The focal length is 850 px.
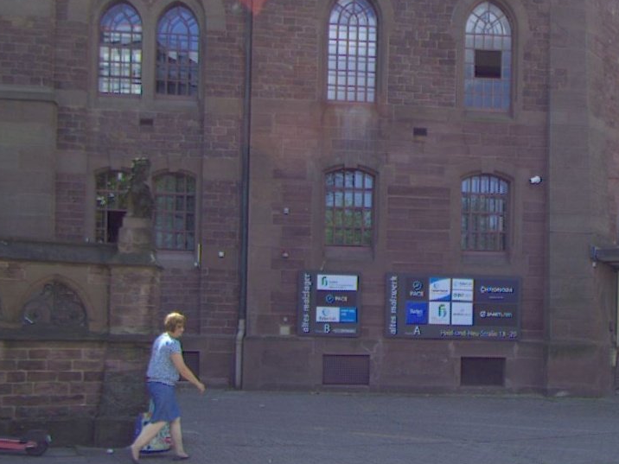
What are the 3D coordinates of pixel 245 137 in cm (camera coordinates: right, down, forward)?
(-132, -190, 1871)

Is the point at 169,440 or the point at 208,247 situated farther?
the point at 208,247

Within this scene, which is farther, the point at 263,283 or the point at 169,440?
the point at 263,283

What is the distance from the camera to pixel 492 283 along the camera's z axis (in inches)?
722

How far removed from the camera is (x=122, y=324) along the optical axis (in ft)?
33.2

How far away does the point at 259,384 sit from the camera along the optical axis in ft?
57.9

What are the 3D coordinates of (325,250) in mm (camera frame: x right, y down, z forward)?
(372, 390, 18422)

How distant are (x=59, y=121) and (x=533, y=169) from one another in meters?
10.2

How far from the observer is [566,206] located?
1832 cm

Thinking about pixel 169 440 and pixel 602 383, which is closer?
pixel 169 440

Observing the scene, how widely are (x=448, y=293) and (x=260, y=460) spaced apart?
9.79 m

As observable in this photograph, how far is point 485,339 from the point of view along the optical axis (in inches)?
720

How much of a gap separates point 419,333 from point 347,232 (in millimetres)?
2671

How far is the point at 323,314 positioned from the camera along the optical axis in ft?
60.0

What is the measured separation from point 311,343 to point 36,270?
8951mm

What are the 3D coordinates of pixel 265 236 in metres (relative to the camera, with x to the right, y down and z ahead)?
(-0.90, 0.11, 18.46)

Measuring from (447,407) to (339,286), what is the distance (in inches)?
178

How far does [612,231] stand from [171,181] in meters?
10.4

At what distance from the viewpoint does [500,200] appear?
18.8 metres

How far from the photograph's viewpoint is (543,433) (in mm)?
12288

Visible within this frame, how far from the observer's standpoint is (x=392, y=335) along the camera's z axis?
59.9 feet
